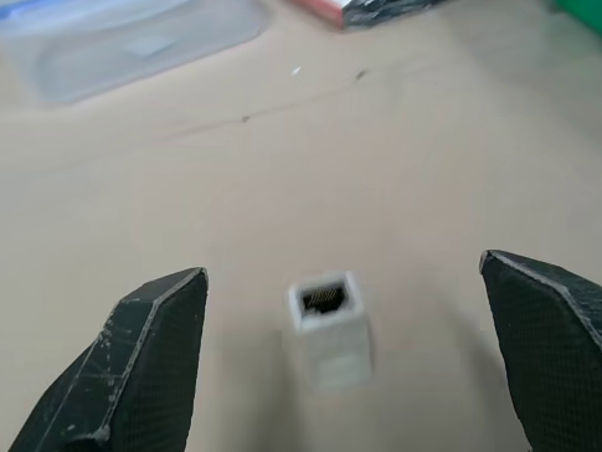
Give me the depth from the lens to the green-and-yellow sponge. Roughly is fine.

Green-and-yellow sponge not visible.

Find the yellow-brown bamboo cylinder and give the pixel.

Not in view.

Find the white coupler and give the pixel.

<329, 327>

